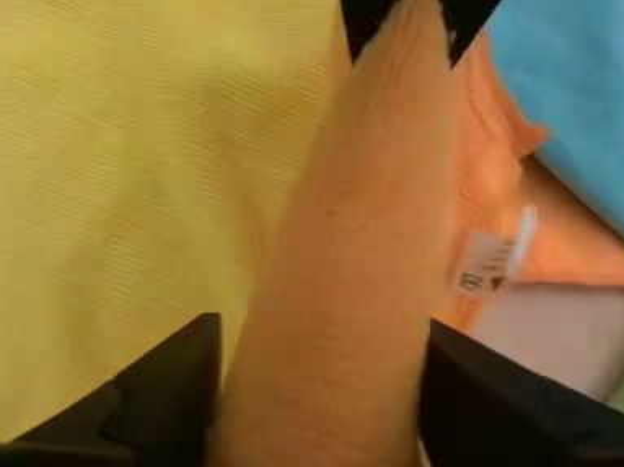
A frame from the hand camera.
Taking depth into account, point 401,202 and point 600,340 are 145 mm apart.
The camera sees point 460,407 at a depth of 84 mm.
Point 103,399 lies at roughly 66 mm from the camera.
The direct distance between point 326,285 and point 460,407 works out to 28 mm.
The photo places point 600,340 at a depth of 200 mm.
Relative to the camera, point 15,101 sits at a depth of 170 mm.
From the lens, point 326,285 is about 88 mm away.
